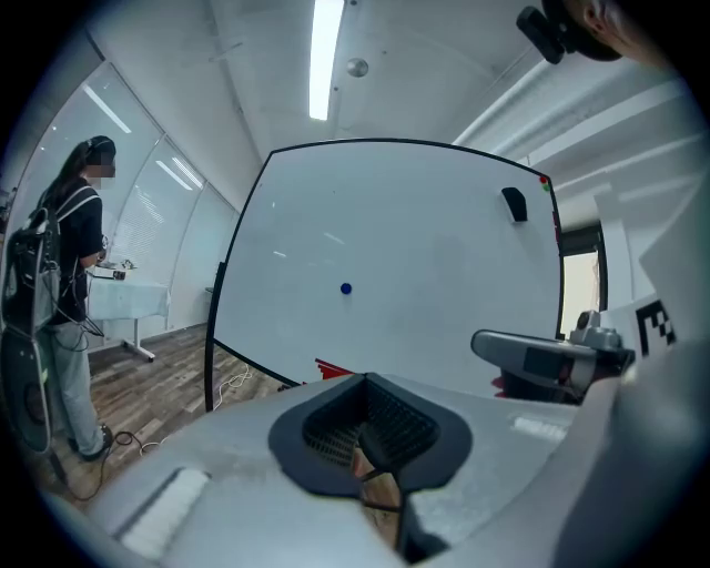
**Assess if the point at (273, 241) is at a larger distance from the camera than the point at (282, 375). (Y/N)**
Y.

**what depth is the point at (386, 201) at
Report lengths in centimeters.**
46.1

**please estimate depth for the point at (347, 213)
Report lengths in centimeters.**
48.2

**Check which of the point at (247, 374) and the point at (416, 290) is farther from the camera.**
point at (247, 374)

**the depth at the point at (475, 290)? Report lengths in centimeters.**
37.7

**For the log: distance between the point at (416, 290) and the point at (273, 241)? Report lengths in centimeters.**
48.6

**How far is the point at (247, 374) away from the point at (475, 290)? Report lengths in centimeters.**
220.6

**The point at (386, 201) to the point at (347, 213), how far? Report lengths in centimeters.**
12.2

